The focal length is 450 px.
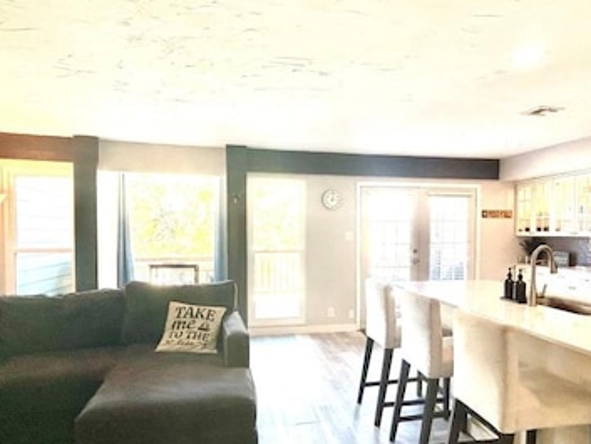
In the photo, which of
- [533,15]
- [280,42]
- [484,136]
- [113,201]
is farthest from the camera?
[113,201]

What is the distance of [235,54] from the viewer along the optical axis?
106 inches

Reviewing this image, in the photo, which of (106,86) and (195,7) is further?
(106,86)

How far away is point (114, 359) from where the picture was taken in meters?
3.08

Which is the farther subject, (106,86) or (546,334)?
(106,86)

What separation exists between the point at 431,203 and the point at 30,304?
474cm

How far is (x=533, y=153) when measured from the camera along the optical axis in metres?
5.46

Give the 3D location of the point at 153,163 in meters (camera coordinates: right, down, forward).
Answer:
(-1.66, -0.67, 5.57)

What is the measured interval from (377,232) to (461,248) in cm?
128

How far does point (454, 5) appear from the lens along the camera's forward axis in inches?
79.2

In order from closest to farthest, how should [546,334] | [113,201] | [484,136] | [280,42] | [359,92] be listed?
[546,334], [280,42], [359,92], [484,136], [113,201]

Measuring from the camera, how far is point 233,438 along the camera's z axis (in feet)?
7.69

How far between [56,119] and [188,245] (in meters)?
2.02

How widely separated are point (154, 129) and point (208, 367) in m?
2.88

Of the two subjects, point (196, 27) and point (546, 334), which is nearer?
point (546, 334)

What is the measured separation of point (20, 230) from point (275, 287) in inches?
117

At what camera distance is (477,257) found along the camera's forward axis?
608 centimetres

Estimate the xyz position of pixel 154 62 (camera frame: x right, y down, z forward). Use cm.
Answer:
(-83, -95, 289)

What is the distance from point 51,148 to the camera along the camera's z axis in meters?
5.41

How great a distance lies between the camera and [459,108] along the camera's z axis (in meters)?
3.63

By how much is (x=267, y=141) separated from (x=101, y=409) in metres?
3.60

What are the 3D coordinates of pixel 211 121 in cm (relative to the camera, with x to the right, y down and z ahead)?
(-76, -93, 439)

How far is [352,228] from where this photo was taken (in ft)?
19.3
